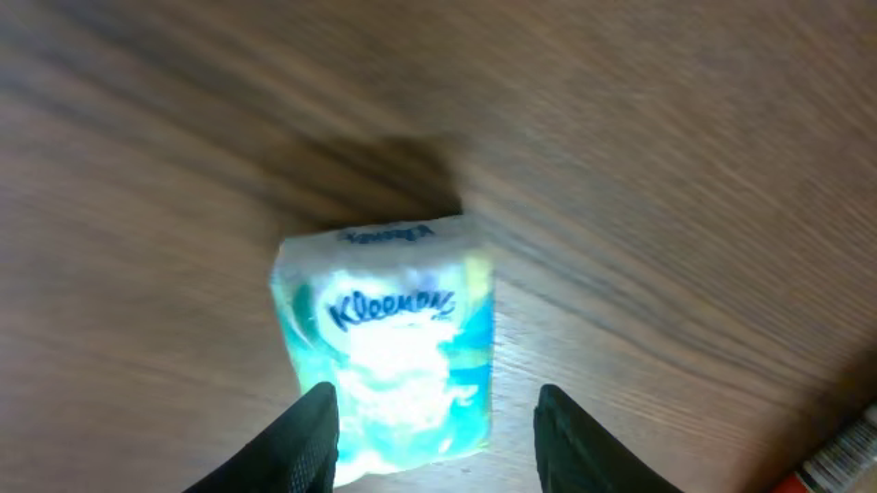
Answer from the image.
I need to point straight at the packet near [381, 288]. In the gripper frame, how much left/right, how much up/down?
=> 0.012 metres left; 0.020 metres up
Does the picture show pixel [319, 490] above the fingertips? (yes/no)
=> No
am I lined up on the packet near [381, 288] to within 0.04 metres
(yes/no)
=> Yes
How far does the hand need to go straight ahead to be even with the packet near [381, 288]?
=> 0.016 metres
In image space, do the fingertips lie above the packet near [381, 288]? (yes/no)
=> No
